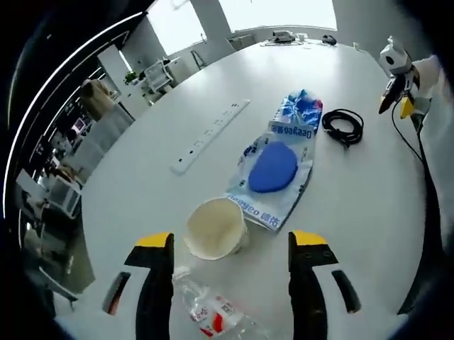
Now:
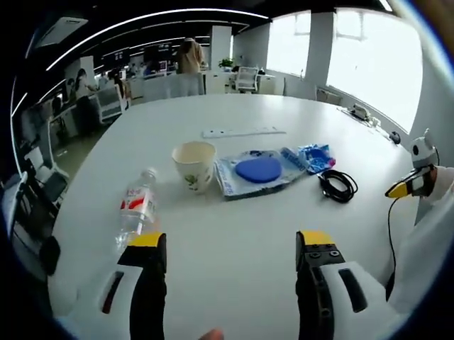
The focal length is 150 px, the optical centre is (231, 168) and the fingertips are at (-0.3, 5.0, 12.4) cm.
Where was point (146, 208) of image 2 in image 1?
[230, 316]
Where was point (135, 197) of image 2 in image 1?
[210, 319]
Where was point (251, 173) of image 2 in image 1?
[273, 181]
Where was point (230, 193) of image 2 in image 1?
[278, 223]
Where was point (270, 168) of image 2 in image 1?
[282, 157]
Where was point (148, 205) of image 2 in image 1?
[228, 312]
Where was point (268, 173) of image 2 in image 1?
[288, 166]
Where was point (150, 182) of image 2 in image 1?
[189, 281]
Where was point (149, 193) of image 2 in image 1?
[214, 302]
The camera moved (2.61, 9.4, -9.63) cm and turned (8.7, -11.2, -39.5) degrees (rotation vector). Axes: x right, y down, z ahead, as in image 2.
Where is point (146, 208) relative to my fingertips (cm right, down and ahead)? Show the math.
In image 1: (230, 316)
Lens distortion: too large to triangulate
Depth ~ 19.0 cm
Right of the camera ~ -12.5 cm
Down from the camera ~ 5.9 cm
Offset = (right, down, depth) - fingertips = (-12.5, 5.9, 19.0) - (-0.3, 5.0, 12.4) = (-12.2, 0.9, 6.6) cm
Between the fingers? no
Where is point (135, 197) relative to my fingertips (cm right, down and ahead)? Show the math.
In image 1: (210, 319)
Lens distortion: too large to triangulate
Depth ~ 18.9 cm
Right of the camera ~ -14.3 cm
Down from the camera ~ 4.5 cm
Offset = (right, down, depth) - fingertips = (-14.3, 4.5, 18.9) - (-0.3, 5.0, 12.4) = (-14.0, -0.5, 6.5) cm
Between the fingers? no
